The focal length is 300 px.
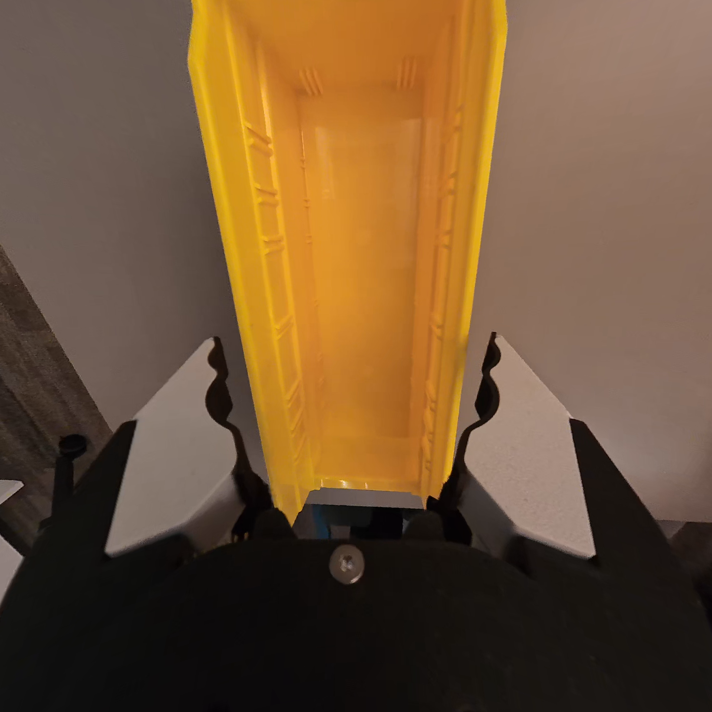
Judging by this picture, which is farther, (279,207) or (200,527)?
(279,207)

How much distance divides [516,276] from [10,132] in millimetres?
420

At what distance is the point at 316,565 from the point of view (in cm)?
5.0

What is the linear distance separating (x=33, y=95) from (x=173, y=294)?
0.162 metres

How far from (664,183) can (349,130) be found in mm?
225

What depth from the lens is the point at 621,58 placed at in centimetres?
18.5

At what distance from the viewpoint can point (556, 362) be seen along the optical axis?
283mm

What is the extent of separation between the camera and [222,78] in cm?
12.3

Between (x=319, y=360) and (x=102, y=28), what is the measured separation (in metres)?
0.269

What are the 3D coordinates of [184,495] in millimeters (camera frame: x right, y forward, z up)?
(-37, 65, -30)

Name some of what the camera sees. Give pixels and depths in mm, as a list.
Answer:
- yellow bin (362, 269): 230 mm

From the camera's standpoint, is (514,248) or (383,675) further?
(514,248)

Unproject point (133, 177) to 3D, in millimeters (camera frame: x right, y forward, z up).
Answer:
(-180, 242, 144)

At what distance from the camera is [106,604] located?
0.049 metres

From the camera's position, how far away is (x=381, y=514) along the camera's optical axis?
0.623 meters

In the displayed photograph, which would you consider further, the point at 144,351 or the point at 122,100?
the point at 144,351

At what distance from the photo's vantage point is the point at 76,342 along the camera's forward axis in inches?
12.77

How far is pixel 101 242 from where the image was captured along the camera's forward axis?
0.884 feet
